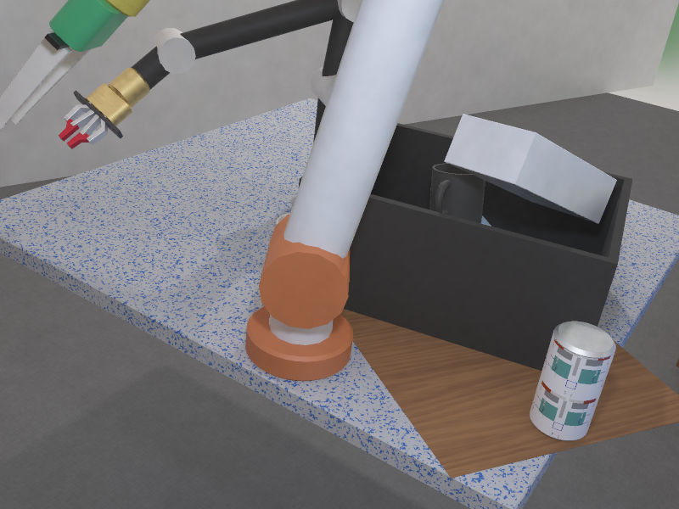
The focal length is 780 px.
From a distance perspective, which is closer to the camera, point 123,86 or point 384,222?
point 384,222

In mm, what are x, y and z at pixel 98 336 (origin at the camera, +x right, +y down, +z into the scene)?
(-680, 231, 2189)

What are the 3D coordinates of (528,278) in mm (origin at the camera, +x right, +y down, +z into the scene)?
(227, 29, 934)

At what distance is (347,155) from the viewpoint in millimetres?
797

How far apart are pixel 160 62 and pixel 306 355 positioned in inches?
21.81

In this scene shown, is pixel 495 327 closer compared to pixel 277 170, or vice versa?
pixel 495 327

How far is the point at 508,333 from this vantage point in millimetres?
975

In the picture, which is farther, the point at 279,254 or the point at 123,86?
the point at 123,86

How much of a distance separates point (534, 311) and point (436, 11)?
394mm

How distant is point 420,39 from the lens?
0.750m

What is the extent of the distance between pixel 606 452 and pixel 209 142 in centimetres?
128.2

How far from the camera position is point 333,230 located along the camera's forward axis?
840 mm

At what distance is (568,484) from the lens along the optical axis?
1881 mm

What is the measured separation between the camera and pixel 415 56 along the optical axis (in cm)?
75.9

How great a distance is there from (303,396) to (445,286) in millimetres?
234

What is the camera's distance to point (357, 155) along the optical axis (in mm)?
797

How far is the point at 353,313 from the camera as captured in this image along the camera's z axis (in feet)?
3.436
